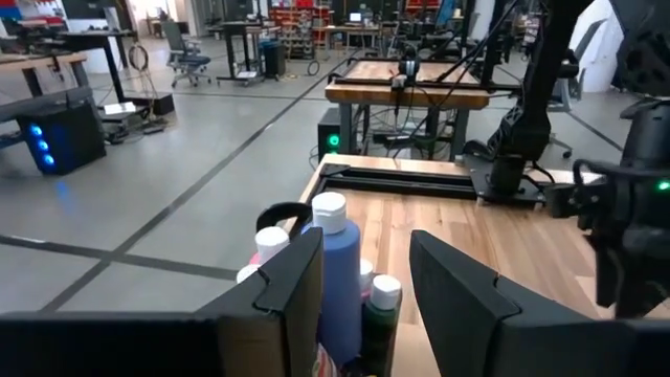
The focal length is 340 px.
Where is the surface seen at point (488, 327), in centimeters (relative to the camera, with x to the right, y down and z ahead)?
(2.7, 2.5, 6.1)

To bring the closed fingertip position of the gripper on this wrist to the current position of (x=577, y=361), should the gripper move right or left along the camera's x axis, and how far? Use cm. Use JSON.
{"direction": "right", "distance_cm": 2.0}

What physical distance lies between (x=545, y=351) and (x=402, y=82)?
1673 mm

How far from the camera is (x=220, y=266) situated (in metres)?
1.77

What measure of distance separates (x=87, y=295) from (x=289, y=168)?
1.64 meters

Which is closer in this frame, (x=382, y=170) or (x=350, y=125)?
(x=382, y=170)

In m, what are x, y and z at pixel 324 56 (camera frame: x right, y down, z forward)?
(-0.269, -2.769, 6.926)

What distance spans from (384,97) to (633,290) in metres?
1.41

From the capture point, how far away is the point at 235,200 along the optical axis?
2379 millimetres

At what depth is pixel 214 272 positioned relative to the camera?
5.632ft

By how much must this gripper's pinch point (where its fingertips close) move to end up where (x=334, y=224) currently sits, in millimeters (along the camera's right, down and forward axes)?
(-12, 8, 164)

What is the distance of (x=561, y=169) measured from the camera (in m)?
2.73

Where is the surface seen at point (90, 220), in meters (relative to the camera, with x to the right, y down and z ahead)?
(-1.575, 0.186, 2.143)

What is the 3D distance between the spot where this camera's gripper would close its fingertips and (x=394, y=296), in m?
0.23

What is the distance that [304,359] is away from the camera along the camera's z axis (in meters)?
0.08

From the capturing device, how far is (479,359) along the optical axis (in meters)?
0.06

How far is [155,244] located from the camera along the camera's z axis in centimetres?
193.4

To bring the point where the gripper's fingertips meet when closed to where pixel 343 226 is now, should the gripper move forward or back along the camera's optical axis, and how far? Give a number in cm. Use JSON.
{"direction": "forward", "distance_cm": 17.1}

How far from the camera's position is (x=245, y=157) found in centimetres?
303.9

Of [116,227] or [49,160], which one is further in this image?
[49,160]

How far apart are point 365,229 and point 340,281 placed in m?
0.31

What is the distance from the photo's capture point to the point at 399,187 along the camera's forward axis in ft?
2.31

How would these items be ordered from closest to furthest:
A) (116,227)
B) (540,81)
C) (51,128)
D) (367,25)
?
(540,81) < (116,227) < (51,128) < (367,25)

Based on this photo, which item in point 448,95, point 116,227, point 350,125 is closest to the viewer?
point 448,95

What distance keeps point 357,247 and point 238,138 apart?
3405mm

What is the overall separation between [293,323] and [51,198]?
3091 mm

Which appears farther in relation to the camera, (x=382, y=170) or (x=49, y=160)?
(x=49, y=160)
